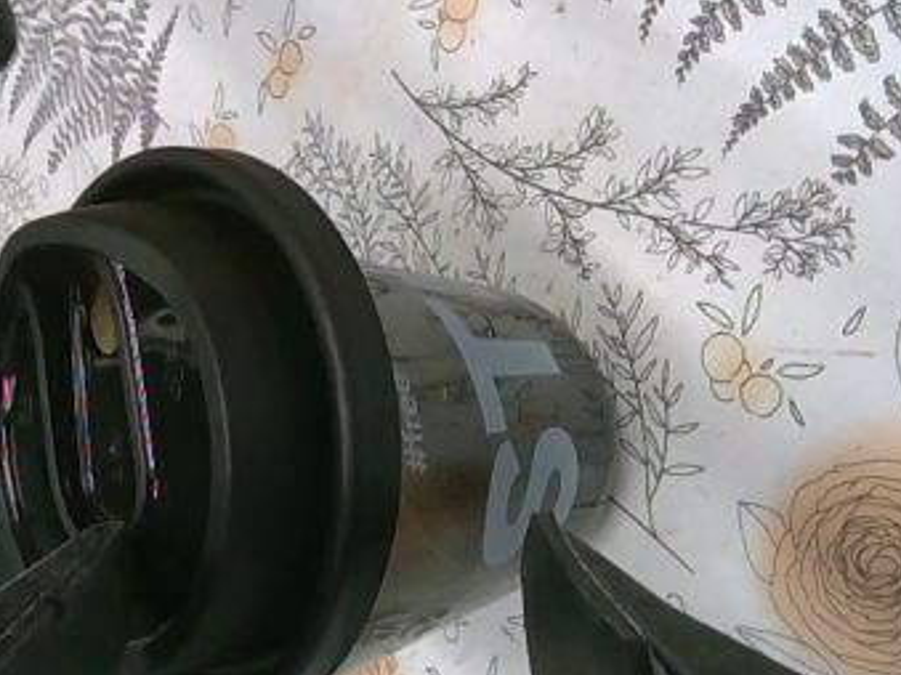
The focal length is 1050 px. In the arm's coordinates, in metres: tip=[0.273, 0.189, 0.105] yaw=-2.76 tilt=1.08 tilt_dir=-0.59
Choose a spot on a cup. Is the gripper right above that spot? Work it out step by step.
Cup: at (328, 442)
Going straight down, the gripper lands at: (328, 547)
Error right in the picture: about 0.007 m
Error up in the picture: about 0.015 m
Picture right, in the arm's axes = (cos(yaw), sin(yaw)) = (cos(-2.76), sin(-2.76)) = (-0.928, -0.372)
Picture up, in the arm's axes = (-sin(yaw), cos(yaw)) = (0.372, -0.928)
Move = error right * picture right + error up * picture up = 0.007 * (-0.928, -0.372) + 0.015 * (0.372, -0.928) = (-0.001, -0.017) m
New position = tip + move = (0.273, 0.189) + (-0.001, -0.017) = (0.272, 0.172) m
Distance to move = sqrt((-0.001)^2 + (-0.017)^2) = 0.017 m
Lined up (within 0.02 m)? 0.017 < 0.02, so yes
